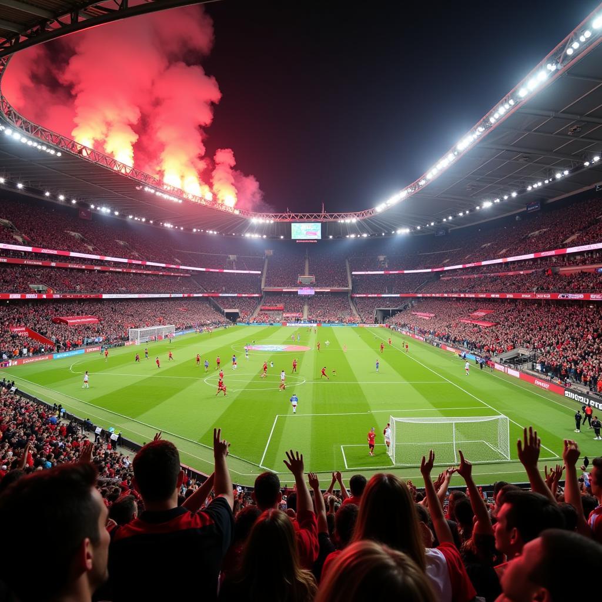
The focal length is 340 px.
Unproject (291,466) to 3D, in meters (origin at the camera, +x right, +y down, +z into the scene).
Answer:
(-0.11, 1.86, 3.85)

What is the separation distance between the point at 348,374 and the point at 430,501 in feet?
93.8

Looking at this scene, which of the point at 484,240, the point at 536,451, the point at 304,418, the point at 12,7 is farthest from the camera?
the point at 484,240

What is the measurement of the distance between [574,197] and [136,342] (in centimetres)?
6082

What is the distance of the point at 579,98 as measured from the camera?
75.8 ft

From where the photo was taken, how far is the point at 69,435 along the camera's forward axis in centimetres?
1658

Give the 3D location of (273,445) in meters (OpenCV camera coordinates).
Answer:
(-1.39, 7.33, 17.44)

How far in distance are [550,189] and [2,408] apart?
56791 millimetres

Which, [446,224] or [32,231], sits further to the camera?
[446,224]

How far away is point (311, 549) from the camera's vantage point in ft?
10.5

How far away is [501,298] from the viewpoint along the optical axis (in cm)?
4762

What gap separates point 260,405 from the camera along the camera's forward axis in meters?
23.4

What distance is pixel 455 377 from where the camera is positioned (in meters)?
30.6

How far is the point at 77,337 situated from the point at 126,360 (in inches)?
389

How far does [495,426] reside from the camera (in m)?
19.5

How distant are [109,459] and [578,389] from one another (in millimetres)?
28712

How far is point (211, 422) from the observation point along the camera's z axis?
66.9 feet

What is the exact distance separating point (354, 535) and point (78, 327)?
50.0m

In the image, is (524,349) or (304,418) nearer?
(304,418)

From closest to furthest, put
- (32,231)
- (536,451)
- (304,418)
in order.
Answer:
(536,451)
(304,418)
(32,231)

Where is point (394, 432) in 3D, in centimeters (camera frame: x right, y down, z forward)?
(431, 610, 1588)

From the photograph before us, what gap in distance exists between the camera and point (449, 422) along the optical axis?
19641 mm

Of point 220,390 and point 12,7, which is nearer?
point 12,7
